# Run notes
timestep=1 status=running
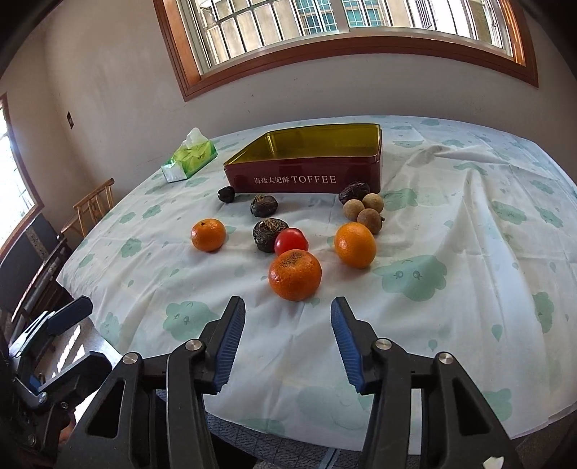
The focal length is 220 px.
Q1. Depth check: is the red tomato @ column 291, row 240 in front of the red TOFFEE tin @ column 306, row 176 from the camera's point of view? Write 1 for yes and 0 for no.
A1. 1

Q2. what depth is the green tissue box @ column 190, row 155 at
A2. 0.485 m

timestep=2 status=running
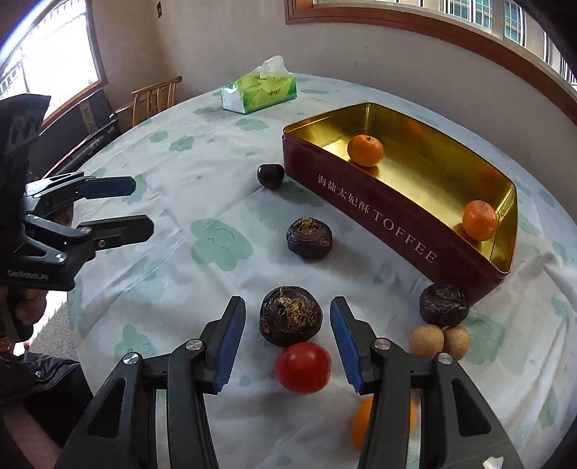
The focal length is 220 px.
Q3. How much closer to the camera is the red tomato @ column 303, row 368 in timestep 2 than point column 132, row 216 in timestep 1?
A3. 0.329 m

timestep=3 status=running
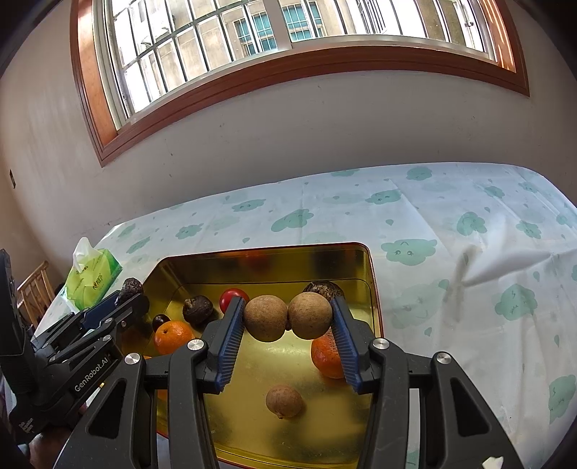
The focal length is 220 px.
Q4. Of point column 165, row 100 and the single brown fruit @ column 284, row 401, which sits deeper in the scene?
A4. point column 165, row 100

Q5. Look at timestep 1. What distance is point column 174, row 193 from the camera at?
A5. 0.440 m

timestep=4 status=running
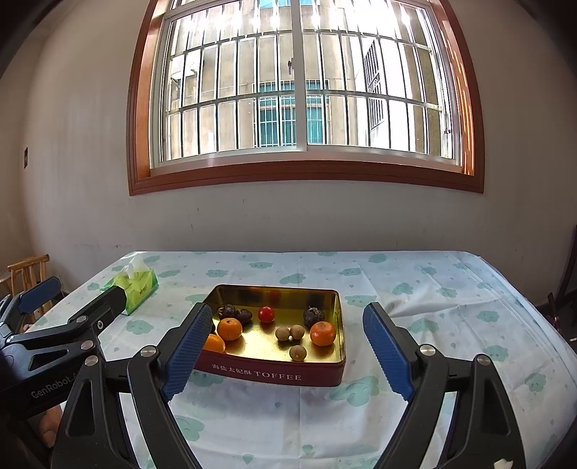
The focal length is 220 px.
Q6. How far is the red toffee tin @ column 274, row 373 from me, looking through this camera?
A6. 0.248 m

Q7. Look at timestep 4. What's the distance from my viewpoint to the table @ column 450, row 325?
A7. 0.319 m

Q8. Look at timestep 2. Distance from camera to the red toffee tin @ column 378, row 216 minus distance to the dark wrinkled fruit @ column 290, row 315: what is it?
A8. 0.042 m

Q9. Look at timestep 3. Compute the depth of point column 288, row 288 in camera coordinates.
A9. 0.226 m

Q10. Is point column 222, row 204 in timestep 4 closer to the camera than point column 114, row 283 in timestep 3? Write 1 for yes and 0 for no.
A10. 0

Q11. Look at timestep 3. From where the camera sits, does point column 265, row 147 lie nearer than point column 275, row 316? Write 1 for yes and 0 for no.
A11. 0

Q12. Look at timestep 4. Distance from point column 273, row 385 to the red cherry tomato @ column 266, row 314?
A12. 0.138 m

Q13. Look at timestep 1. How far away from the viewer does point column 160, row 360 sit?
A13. 0.070 m

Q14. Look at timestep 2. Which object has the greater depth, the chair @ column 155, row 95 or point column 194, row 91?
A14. point column 194, row 91

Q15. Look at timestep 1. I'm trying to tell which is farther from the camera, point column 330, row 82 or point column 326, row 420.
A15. point column 330, row 82

